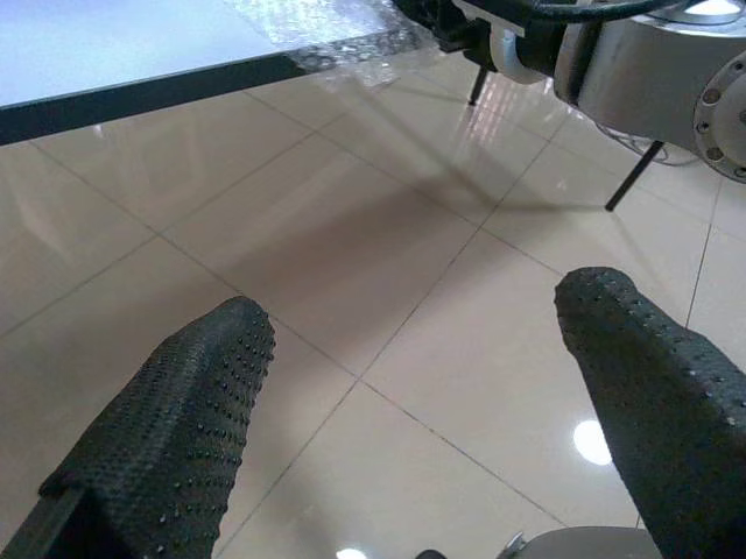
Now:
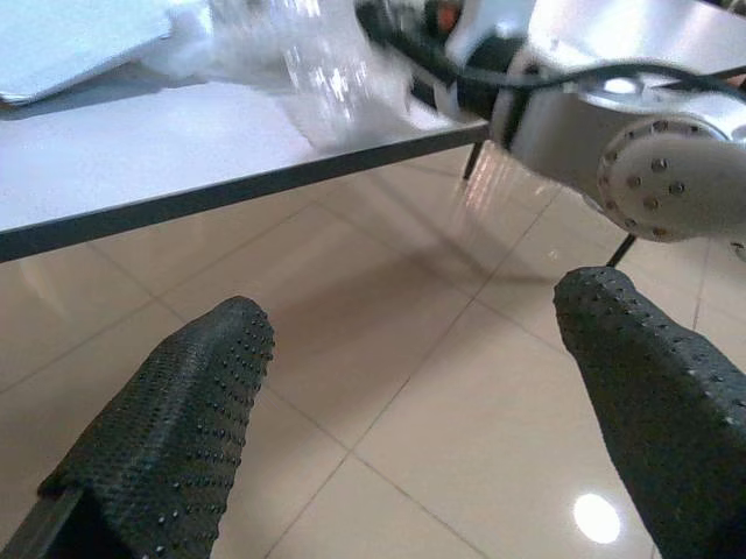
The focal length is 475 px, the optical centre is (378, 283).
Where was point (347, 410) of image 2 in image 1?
[355, 340]
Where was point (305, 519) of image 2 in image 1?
[317, 442]
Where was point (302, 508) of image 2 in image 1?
[314, 432]
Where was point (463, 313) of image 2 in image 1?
[469, 243]
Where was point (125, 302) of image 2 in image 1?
[128, 238]
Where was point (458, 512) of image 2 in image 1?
[464, 434]
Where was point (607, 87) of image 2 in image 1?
moved
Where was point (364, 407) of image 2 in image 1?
[371, 336]
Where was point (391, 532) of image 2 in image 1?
[399, 453]
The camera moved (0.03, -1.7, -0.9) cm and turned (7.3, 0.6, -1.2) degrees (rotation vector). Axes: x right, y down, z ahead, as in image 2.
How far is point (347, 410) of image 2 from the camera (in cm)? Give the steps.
Same point in image 1: (355, 340)
Lens distortion: small
With the camera's turn undone = (355, 340) rotated by (-7.3, -0.6, 1.2) degrees = (348, 402)
Parallax in y = 402 − 410 = -8 px, too small to triangulate
Estimated depth ≈ 89.3 cm
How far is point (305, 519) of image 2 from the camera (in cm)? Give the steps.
Same point in image 1: (317, 442)
Lens distortion: small
With the camera's turn undone = (317, 442) rotated by (-7.3, -0.6, 1.2) degrees = (304, 512)
Parallax in y = 512 − 519 = -7 px, too small to triangulate
Estimated depth ≈ 77.3 cm
